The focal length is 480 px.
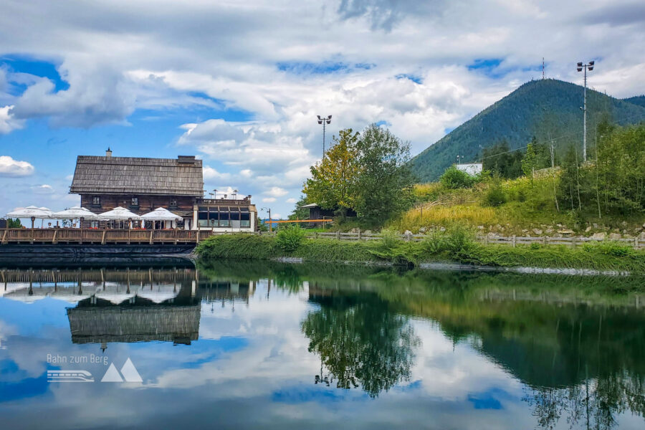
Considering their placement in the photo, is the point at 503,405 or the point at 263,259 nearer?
the point at 503,405

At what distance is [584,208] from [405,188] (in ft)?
45.4

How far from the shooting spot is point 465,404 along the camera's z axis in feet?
30.7

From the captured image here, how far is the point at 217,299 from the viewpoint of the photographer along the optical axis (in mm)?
20000

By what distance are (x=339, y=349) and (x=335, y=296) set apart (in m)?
8.07

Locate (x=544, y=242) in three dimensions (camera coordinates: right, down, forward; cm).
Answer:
(1353, 168, 2939)

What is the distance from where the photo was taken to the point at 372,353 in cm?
1245

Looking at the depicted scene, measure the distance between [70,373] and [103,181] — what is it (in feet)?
122

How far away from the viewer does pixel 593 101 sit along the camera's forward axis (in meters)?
35.5

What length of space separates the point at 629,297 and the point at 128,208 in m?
39.4

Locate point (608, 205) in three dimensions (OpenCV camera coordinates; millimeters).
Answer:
(18548, -628, 31297)

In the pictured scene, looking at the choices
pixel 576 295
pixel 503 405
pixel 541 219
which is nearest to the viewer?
pixel 503 405

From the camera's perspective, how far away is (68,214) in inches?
1436

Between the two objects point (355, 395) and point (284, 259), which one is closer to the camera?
point (355, 395)

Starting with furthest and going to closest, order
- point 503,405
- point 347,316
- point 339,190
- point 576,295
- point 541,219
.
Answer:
point 339,190 > point 541,219 > point 576,295 > point 347,316 > point 503,405

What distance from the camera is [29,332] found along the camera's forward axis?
14.2m

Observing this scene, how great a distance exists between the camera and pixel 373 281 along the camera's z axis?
2506 cm

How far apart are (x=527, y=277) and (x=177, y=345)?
64.5 feet

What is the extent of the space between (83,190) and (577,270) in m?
40.0

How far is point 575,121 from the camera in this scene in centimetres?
3734

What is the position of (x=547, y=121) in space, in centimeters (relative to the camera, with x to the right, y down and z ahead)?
(1785, -741, 3816)

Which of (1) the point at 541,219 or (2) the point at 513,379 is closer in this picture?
(2) the point at 513,379

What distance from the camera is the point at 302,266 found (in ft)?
107
